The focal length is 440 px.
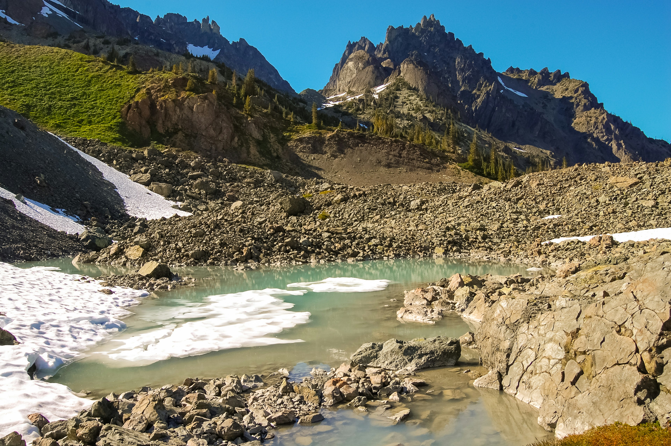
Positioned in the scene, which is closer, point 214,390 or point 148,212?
point 214,390

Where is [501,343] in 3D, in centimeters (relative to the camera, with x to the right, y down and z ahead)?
(337, 243, 886)

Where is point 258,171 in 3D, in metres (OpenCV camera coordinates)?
(-10.76, -7.26, 61.22)

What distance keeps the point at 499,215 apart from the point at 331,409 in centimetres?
3095

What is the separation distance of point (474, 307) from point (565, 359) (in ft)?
24.5

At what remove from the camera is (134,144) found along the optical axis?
202 ft

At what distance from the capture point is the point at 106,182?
45.0 metres

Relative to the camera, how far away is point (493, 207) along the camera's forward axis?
121ft

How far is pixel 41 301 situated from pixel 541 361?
15.0 metres

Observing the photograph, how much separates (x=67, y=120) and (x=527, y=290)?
6723cm

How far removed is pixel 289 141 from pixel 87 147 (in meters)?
31.3

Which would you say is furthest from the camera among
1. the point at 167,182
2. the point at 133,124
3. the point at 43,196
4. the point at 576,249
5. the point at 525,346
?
the point at 133,124

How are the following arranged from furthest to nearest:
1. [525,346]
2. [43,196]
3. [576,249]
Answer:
[43,196] → [576,249] → [525,346]

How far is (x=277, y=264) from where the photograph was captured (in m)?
27.7

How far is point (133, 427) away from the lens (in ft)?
20.8

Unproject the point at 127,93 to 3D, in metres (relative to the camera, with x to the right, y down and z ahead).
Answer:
(-32.99, -20.55, 69.31)

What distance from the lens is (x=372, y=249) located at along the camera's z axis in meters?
31.1

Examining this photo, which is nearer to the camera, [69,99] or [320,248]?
[320,248]

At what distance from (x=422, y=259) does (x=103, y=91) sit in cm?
6281

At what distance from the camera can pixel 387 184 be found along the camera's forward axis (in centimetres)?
5397

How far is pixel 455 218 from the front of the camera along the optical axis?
3622 centimetres

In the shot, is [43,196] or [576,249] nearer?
[576,249]

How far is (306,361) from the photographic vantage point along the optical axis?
34.6ft
